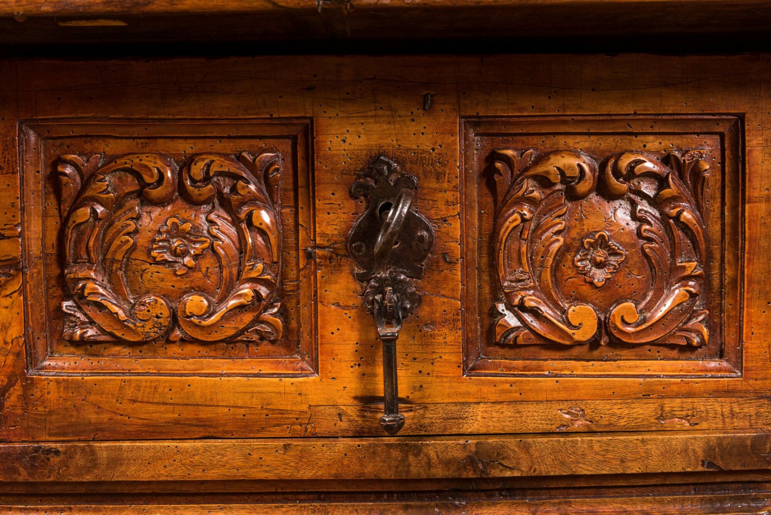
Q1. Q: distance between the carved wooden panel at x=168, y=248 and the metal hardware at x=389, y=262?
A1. Roughly 10.2 cm.

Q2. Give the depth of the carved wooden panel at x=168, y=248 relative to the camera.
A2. Roughly 31.5 cm.

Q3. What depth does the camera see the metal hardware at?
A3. Roughly 31.4 cm.

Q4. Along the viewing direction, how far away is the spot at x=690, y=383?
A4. Roughly 31.6 cm.

